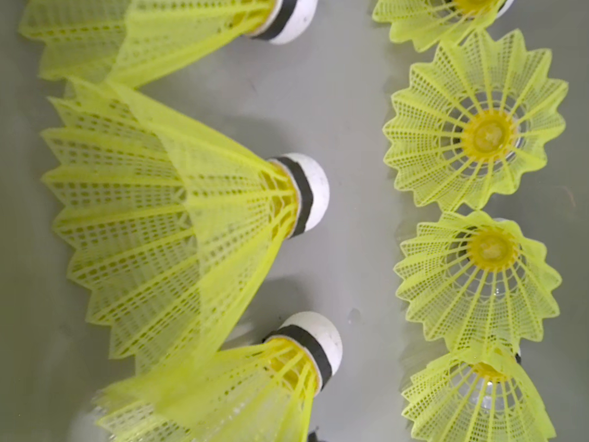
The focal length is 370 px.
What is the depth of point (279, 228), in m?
0.102
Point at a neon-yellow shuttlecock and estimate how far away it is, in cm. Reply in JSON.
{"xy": [470, 128], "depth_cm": 16.9}
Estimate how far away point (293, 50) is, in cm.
13.3
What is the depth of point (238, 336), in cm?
13.5
